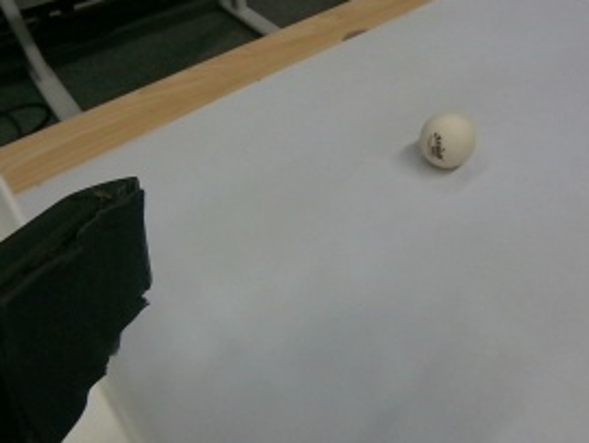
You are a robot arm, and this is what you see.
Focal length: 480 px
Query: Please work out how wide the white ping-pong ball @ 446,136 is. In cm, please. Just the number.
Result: 3.8
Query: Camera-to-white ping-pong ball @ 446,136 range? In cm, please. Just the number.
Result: 32.8
